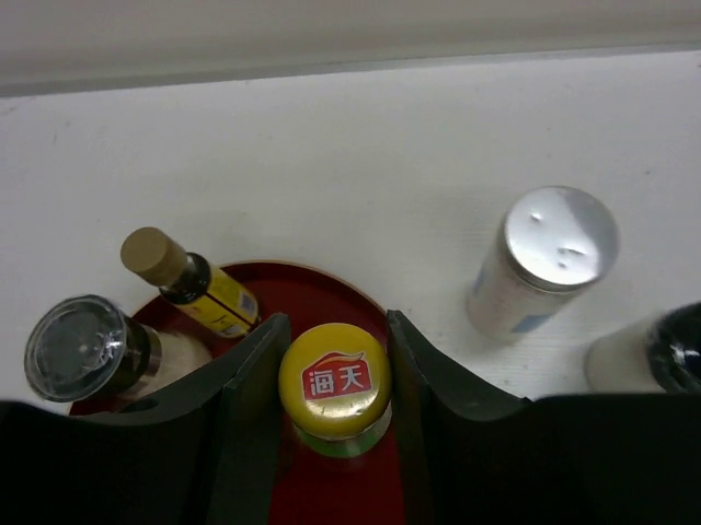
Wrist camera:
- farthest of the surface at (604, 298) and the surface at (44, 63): the surface at (44, 63)
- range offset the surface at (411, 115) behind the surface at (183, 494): 15.0 inches
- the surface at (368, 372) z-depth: 4.6 inches
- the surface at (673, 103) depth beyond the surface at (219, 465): 13.5 inches
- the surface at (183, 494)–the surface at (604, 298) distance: 14.8 inches
